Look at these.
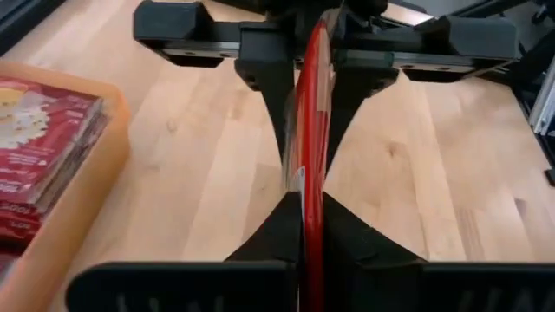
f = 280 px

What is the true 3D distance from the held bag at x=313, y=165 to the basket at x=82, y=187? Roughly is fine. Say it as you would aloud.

Eight inches.

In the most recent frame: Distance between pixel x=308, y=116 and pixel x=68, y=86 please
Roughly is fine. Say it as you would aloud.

Nine inches.

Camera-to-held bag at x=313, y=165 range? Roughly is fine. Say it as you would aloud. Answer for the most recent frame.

Four inches.

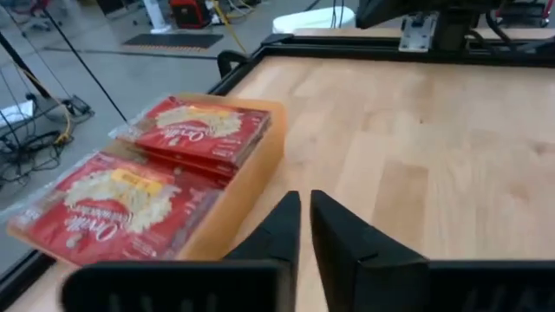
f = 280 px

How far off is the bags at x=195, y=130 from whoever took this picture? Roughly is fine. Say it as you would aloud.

Thirteen inches.

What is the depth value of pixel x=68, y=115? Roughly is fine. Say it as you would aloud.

Ninety-three inches.

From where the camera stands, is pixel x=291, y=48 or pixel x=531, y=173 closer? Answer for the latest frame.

Pixel x=531, y=173.

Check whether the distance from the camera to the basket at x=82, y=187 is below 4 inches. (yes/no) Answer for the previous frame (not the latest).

No.

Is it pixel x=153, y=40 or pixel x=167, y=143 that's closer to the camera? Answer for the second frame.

Pixel x=167, y=143.

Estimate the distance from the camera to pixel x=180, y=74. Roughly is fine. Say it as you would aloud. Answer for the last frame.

One hundred nine inches.

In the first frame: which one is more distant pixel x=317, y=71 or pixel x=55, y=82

Pixel x=55, y=82.

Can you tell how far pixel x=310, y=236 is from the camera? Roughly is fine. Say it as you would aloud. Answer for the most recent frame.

Eleven inches.

